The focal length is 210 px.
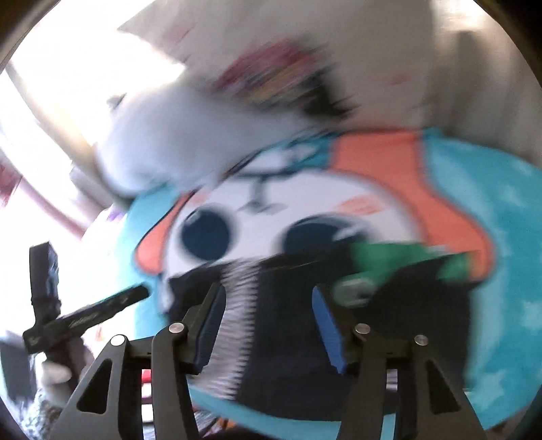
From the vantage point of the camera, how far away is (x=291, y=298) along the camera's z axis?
0.626ft

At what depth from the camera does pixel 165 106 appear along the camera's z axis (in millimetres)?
230

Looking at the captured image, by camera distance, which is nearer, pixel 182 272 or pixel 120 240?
pixel 182 272

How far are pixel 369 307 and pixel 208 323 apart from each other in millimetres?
142

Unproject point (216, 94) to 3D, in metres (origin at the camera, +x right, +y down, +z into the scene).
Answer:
(-0.072, -0.193, 0.241)

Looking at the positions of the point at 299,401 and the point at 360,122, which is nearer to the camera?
the point at 299,401

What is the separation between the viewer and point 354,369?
0.061m

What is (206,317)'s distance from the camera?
0.086 m

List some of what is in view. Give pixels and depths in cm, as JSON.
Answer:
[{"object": "pants", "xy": [288, 338], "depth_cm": 17.3}]

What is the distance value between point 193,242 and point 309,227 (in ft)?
0.530

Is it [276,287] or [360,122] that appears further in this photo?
[360,122]

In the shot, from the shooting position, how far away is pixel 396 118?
0.206 m

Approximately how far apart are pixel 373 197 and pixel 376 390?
207 mm

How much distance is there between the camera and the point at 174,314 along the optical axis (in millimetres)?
236

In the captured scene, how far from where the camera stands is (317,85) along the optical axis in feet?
0.586

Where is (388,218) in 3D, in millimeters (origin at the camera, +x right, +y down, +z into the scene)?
(128, -14, 195)

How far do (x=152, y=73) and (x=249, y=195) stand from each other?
0.998 feet

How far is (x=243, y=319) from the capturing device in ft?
0.658
